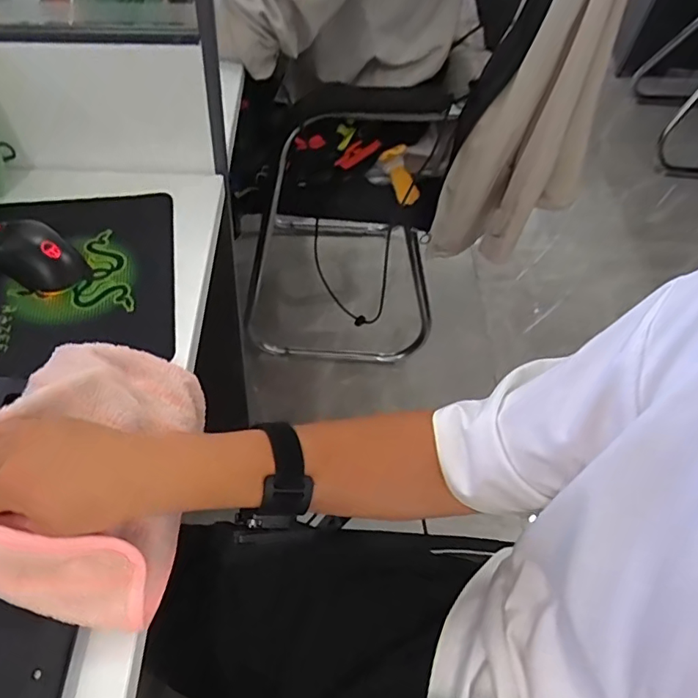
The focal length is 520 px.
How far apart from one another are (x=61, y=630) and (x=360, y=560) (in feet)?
0.873

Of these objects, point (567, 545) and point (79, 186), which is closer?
point (567, 545)

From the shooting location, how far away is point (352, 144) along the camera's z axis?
114.4cm

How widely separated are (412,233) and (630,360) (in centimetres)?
103.1

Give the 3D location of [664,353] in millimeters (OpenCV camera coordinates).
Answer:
(148, 7, 280)

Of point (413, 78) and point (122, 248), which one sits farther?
point (413, 78)

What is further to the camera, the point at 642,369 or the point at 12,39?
the point at 12,39

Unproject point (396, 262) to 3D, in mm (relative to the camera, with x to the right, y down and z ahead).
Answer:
(143, -280, 1950)

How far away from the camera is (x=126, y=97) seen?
22.82 inches

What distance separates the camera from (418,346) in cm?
150.6

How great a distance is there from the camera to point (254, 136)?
111.7cm

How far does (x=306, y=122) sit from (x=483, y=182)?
36.1cm

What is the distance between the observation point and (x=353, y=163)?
46.93 inches

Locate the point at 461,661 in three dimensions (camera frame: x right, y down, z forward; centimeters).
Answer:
(8.7, 24.5, 38.7)

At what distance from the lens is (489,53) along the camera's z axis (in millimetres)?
1142

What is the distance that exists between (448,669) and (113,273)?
18.63 inches

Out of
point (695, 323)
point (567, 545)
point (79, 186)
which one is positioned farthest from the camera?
point (79, 186)

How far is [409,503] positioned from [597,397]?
14.6 cm

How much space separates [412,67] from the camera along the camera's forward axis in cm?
105.8

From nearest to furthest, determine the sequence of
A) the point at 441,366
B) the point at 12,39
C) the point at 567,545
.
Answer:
the point at 567,545 < the point at 12,39 < the point at 441,366

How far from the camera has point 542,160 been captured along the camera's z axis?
3.981 feet

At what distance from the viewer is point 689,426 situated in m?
0.260

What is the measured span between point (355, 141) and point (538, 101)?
0.324 meters
